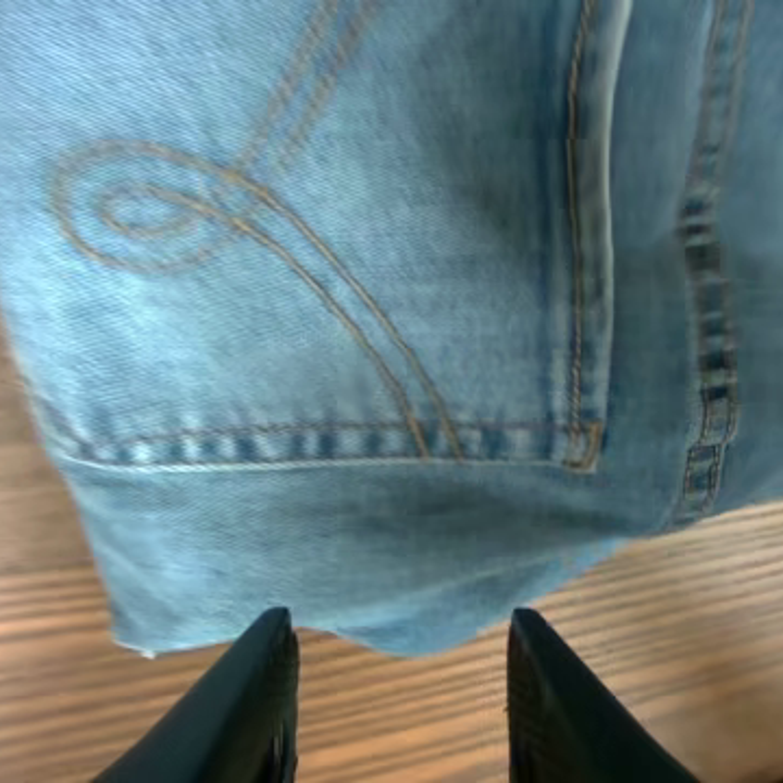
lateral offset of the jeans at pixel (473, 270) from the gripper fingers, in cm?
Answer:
1.8 cm right
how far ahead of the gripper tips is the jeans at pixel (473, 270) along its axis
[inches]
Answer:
4.3 in
